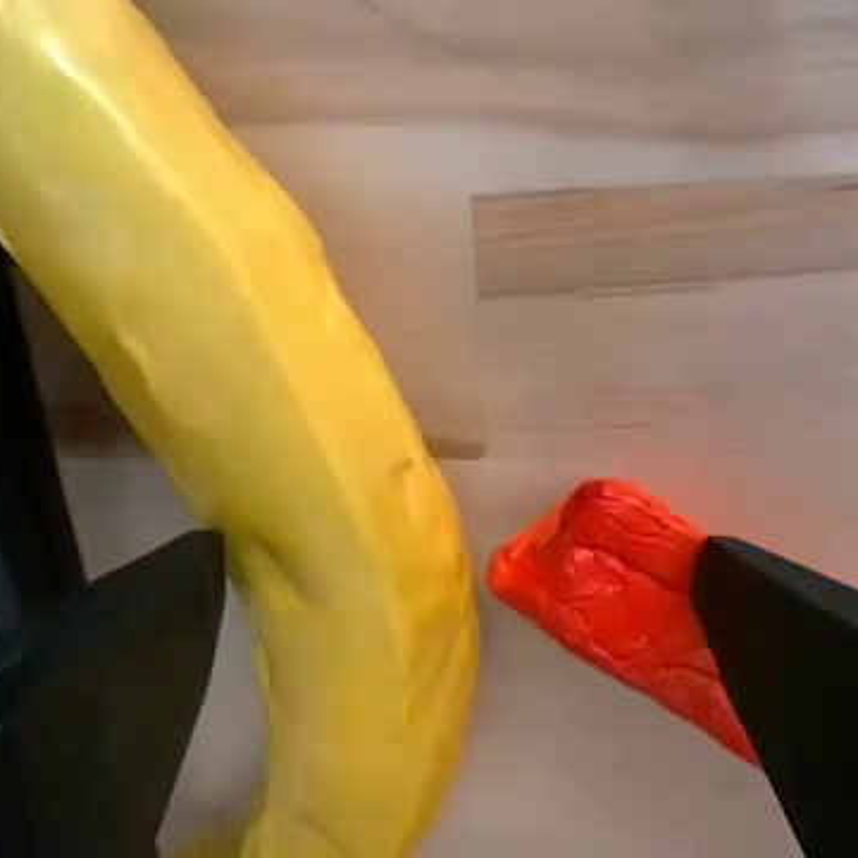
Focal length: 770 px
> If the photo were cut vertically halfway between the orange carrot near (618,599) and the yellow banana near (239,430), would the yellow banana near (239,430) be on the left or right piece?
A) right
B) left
B
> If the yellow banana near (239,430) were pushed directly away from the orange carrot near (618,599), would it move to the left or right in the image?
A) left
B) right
A
